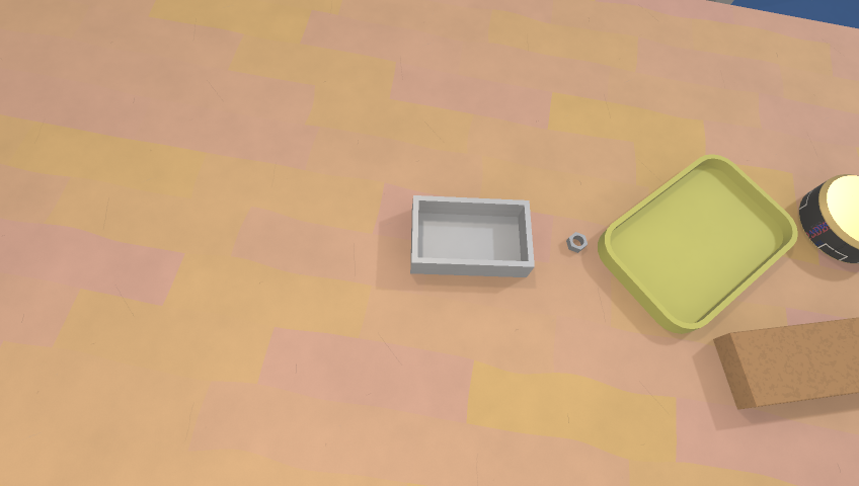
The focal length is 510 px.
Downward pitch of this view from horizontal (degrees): 66 deg
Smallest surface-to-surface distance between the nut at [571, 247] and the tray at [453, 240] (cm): 4.1 cm
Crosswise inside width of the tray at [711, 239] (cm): 10.9 cm
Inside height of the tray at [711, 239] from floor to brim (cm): 1.3 cm
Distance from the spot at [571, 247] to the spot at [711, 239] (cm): 14.1 cm
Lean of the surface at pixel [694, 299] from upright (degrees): 90 deg
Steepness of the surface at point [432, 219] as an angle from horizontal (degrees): 1 deg
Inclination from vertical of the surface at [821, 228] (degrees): 0 deg
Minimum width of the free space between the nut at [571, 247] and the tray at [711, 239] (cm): 1.3 cm
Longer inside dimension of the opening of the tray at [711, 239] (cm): 17.0 cm
